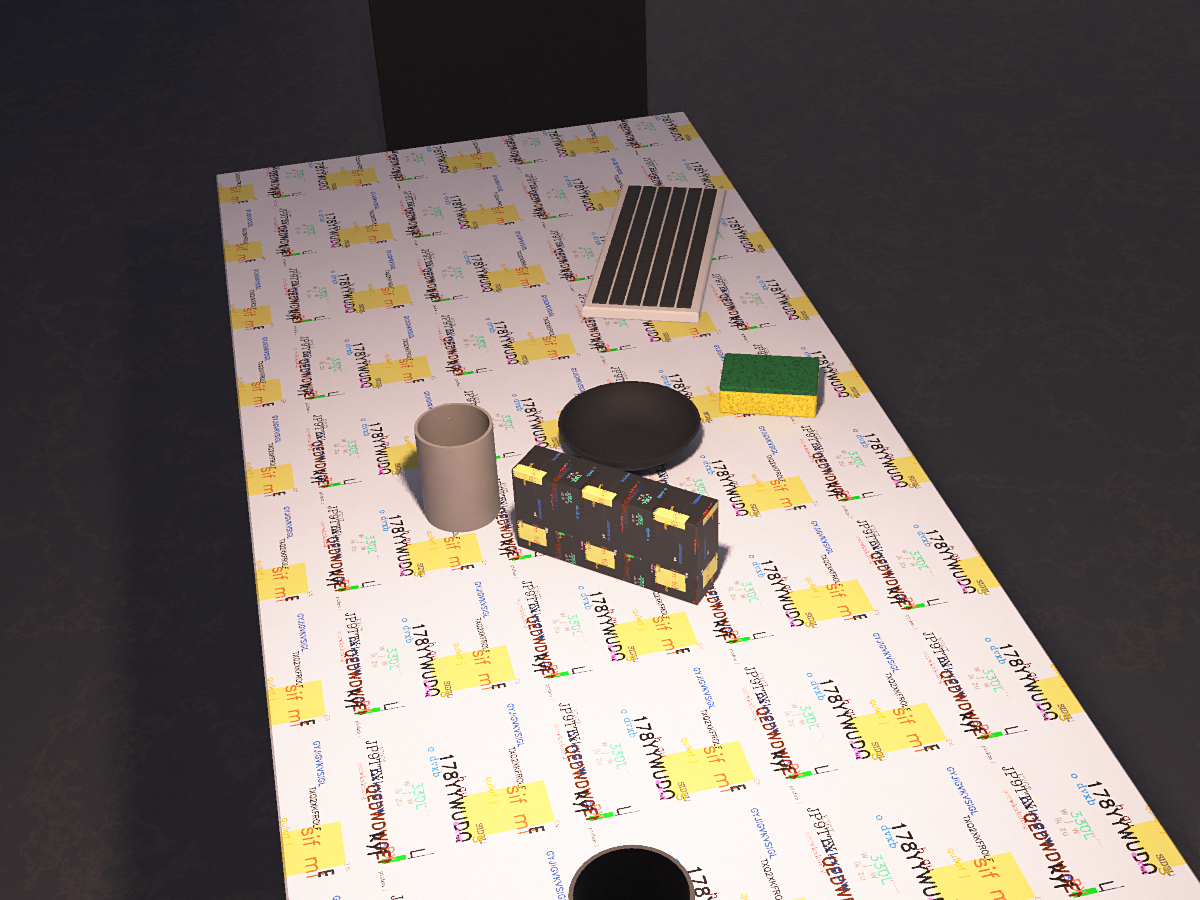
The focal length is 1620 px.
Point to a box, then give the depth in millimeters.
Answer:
(617, 523), 1413 millimeters

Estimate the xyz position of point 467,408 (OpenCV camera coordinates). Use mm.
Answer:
(-123, -39, 1513)

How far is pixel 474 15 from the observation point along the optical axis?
3.40m

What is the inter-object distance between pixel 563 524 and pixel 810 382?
33.6 centimetres

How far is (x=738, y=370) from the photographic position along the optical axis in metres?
1.66

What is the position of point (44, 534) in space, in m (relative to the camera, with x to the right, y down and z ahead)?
(-0.934, 0.142, 2.732)

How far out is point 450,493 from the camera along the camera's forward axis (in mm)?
1488

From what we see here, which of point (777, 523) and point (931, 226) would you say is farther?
point (931, 226)

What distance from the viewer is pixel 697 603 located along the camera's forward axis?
141.8 cm

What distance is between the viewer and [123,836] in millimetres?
2193

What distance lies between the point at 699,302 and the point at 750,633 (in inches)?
20.74

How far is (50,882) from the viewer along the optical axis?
7.004 ft

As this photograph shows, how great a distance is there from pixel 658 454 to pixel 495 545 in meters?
0.20

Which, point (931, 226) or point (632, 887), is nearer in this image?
point (632, 887)

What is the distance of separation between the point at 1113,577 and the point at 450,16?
5.839 feet

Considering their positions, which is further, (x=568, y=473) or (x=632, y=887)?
(x=568, y=473)

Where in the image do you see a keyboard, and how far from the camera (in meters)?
[656, 254], 1.893 meters

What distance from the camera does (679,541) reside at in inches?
54.60

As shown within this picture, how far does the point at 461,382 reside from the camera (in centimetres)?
171.9
